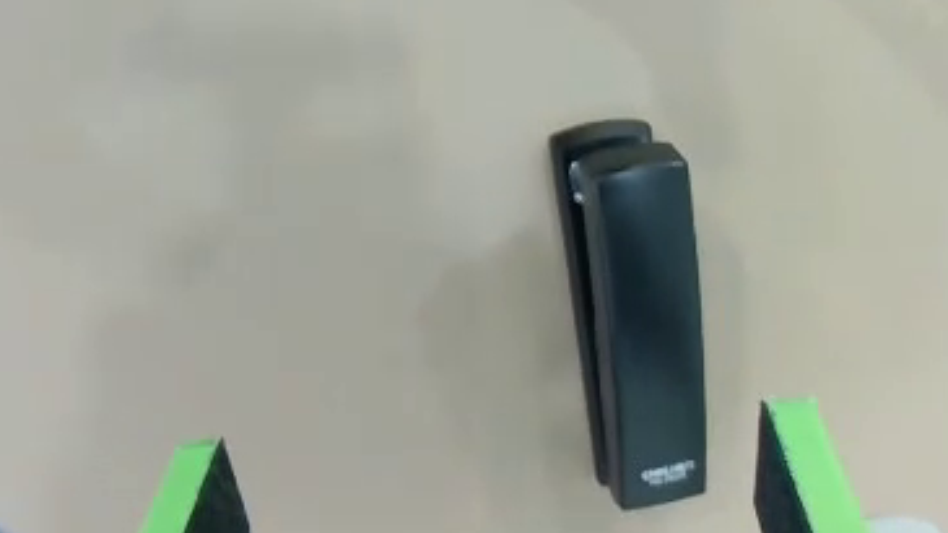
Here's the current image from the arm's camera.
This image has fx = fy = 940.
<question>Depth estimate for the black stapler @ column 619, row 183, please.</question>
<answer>roughly 24.5 cm</answer>
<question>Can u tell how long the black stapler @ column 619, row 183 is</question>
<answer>roughly 12.0 cm</answer>
